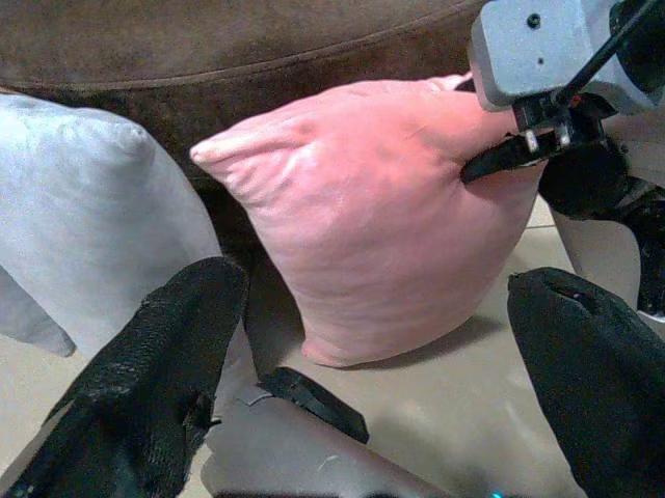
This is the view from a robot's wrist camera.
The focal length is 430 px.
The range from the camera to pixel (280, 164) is 31 cm.
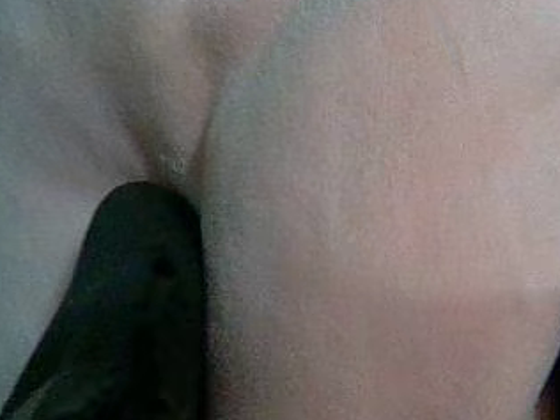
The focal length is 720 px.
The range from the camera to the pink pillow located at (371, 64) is 7 cm.
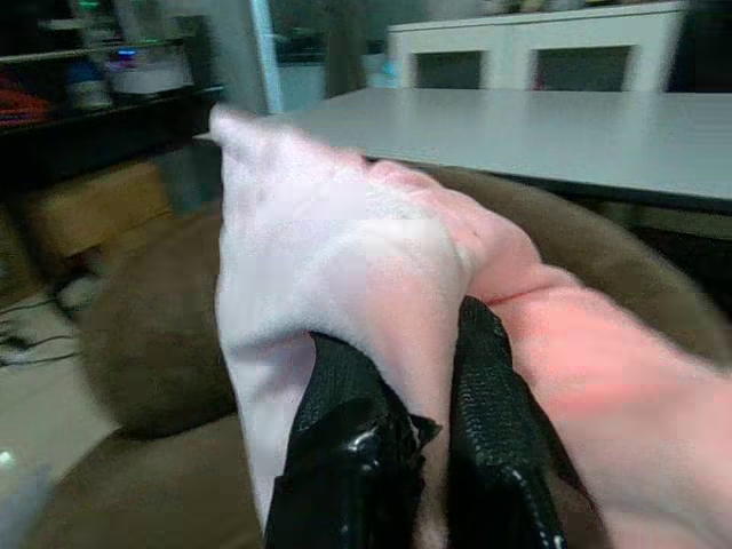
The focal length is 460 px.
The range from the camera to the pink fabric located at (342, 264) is 7 cm.
